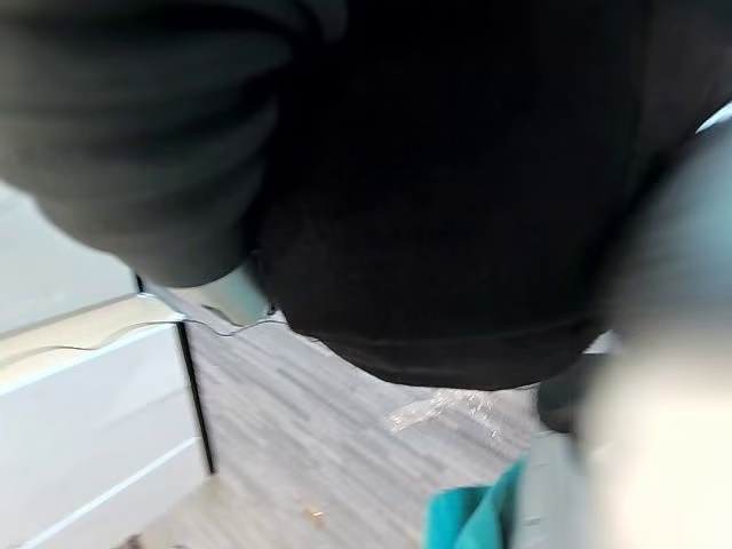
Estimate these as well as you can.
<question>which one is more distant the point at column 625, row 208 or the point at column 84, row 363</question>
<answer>the point at column 84, row 363</answer>
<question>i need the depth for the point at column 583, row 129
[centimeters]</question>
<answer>approx. 7.5 cm</answer>
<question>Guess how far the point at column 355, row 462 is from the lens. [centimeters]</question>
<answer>approx. 108.8 cm</answer>
